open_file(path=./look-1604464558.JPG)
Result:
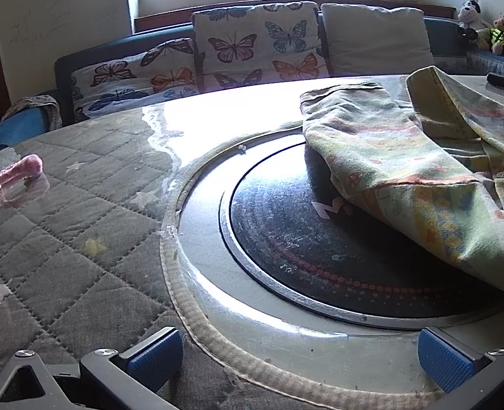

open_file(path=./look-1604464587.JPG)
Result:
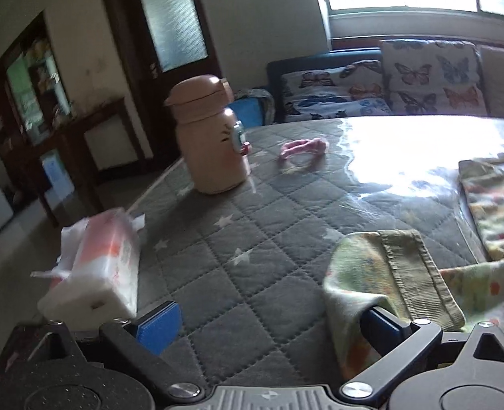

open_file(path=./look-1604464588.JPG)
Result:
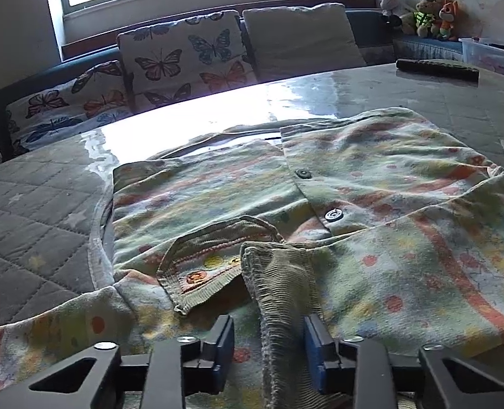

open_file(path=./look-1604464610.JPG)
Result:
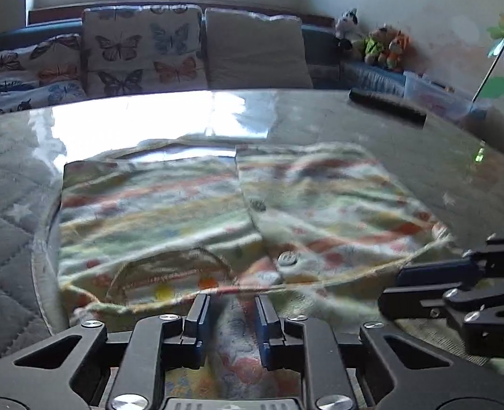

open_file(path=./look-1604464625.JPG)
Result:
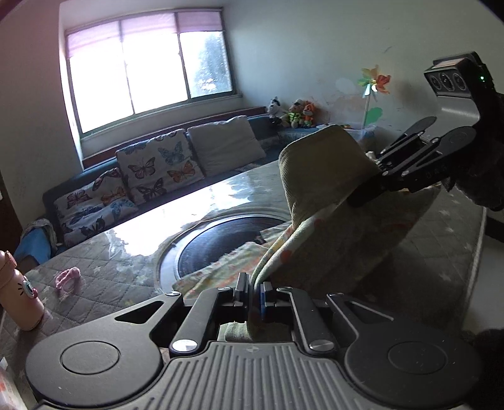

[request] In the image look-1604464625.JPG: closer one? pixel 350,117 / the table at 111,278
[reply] Between pixel 350,117 and the table at 111,278, the one that comes first in depth is the table at 111,278.
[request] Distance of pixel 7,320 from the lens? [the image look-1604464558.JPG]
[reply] From where the picture was taken, pixel 7,320 is about 17.9 cm away.
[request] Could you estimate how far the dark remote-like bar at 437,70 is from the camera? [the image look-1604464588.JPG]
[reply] Measured from the camera, the dark remote-like bar at 437,70 is 59.8 cm away.
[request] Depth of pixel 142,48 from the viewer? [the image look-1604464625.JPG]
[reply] The scene depth at pixel 142,48 is 194.7 cm.
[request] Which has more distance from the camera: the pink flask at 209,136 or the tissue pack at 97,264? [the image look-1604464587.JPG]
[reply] Between the tissue pack at 97,264 and the pink flask at 209,136, the more distant from the lens is the pink flask.
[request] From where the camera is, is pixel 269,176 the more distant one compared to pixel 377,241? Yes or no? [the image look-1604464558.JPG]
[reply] yes
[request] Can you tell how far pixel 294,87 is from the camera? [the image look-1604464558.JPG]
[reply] The camera's distance to pixel 294,87 comes out to 50.6 cm.
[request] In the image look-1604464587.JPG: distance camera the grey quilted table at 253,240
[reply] The grey quilted table at 253,240 has a depth from the camera of 30.2 cm.
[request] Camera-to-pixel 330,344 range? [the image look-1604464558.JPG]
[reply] Measured from the camera, pixel 330,344 is 15.0 cm away.
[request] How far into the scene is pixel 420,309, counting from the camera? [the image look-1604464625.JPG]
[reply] From where the picture was taken, pixel 420,309 is about 21.5 cm away.
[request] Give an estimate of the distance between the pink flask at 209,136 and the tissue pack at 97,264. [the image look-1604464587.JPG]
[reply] The actual distance between the pink flask at 209,136 and the tissue pack at 97,264 is close to 21.1 cm.
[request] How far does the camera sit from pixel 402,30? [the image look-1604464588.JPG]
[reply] The range from the camera to pixel 402,30 is 194.4 cm.
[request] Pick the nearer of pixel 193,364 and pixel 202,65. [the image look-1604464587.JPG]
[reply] Between pixel 193,364 and pixel 202,65, the one more in the foreground is pixel 193,364.
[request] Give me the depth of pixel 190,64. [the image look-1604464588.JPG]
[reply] The distance from the camera to pixel 190,64 is 165.3 cm.
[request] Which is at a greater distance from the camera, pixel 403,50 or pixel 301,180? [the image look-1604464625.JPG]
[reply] Given pixel 403,50 and pixel 301,180, the farther one from the lens is pixel 403,50.
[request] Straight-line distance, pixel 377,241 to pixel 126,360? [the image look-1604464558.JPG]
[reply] The real-world distance between pixel 377,241 and pixel 126,360 is approximately 15.7 cm.
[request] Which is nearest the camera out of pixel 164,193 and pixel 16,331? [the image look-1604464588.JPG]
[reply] Between pixel 164,193 and pixel 16,331, the lens is nearest to pixel 16,331.
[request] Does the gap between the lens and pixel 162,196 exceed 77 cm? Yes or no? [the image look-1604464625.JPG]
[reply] yes
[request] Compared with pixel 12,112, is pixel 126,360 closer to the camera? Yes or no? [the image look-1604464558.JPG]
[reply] yes
